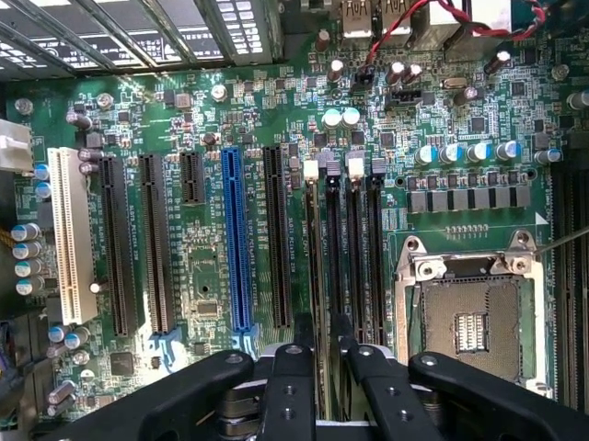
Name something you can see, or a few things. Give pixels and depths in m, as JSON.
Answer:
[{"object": "processor socket", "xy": [470, 322], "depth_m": 0.185}, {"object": "ram", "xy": [317, 248], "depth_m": 0.182}, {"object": "motherboard", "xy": [213, 257], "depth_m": 0.188}]

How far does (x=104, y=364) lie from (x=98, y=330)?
19 mm

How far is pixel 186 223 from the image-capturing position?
188mm

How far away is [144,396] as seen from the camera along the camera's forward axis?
8.4 cm

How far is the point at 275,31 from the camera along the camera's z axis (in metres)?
0.16

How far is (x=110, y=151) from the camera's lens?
186 millimetres

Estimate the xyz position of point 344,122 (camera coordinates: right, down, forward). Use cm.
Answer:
(2.5, -5.0, 17.7)

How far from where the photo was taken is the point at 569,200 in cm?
18.0

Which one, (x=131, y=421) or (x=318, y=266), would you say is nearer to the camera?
(x=131, y=421)

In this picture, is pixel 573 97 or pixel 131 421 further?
pixel 573 97

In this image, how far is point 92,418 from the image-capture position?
76mm

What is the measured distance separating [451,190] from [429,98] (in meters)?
0.05

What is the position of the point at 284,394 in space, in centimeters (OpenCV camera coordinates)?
(-0.2, 4.1, 8.7)

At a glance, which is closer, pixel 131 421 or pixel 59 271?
pixel 131 421

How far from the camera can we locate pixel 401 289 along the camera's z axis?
7.26 inches

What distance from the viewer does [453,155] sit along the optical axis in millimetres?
175

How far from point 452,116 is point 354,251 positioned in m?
0.08

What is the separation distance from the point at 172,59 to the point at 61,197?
0.09 metres
